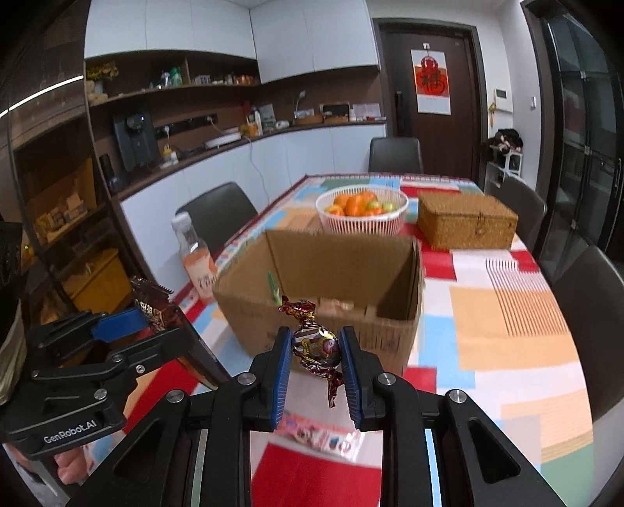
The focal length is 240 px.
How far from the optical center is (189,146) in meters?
1.428

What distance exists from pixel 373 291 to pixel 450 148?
231.1 cm

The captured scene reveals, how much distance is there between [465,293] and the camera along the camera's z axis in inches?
15.55

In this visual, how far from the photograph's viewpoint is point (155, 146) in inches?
43.03

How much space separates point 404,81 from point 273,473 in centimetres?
260.9

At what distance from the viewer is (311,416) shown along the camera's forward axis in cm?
26.9

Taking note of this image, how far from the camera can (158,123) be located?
1.114 meters

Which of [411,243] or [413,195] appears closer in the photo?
[411,243]

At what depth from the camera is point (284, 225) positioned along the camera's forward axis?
2.413ft

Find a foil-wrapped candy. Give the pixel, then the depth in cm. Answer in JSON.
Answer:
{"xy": [318, 345], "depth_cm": 10.2}

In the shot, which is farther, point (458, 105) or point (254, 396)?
point (458, 105)

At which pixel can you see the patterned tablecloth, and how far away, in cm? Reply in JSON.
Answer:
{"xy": [507, 312], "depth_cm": 33.4}

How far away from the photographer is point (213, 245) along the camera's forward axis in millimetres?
897

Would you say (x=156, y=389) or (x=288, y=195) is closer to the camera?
(x=156, y=389)

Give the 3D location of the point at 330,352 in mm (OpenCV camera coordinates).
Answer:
(6, 37, 101)

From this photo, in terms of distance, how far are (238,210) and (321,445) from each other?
3.188 feet

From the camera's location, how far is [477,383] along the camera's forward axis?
25.2 centimetres

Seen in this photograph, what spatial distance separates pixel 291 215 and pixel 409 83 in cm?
200.8

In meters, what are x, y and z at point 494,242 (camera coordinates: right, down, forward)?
(0.449, -0.065, 0.479)
